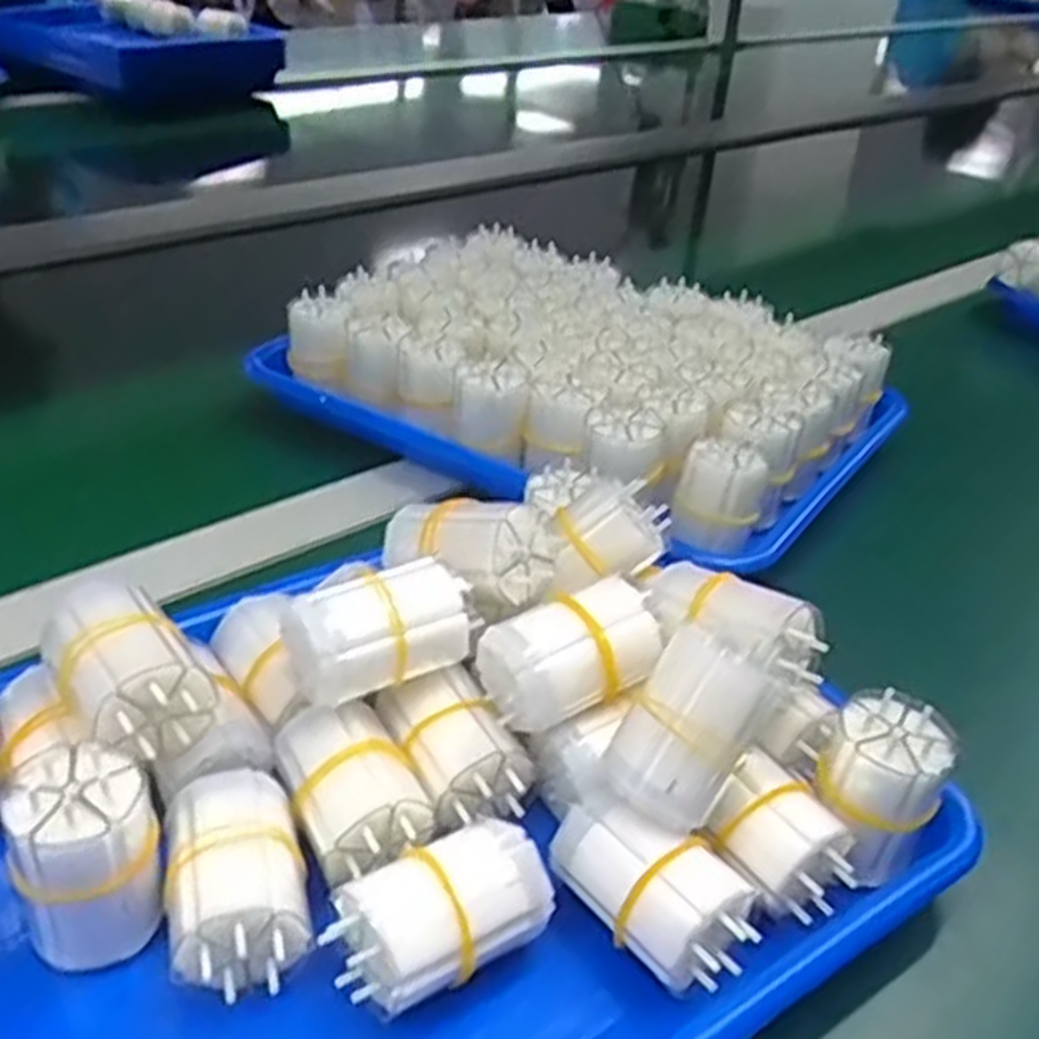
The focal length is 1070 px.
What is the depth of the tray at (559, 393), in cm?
61.2
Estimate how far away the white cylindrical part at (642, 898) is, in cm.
33.0
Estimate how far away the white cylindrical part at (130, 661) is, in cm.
34.5
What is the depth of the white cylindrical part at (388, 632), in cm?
37.0
